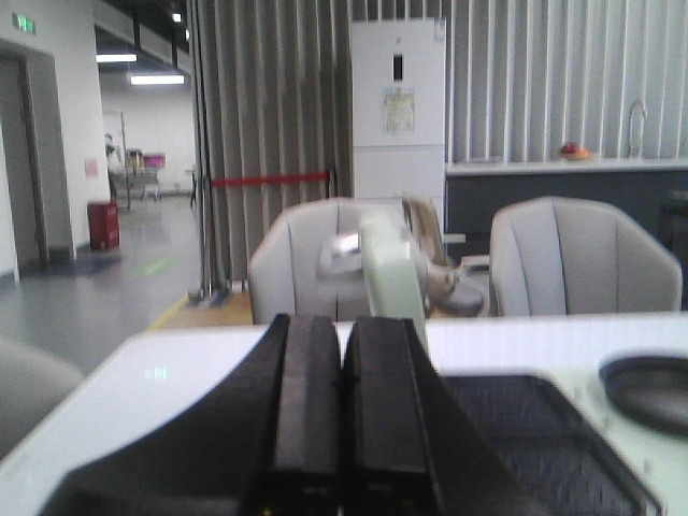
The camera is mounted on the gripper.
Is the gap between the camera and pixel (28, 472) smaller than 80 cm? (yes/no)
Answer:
yes
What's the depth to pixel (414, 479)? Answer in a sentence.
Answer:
Its depth is about 7.1 cm.
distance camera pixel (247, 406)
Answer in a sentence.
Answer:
I'd estimate 8.1 cm.
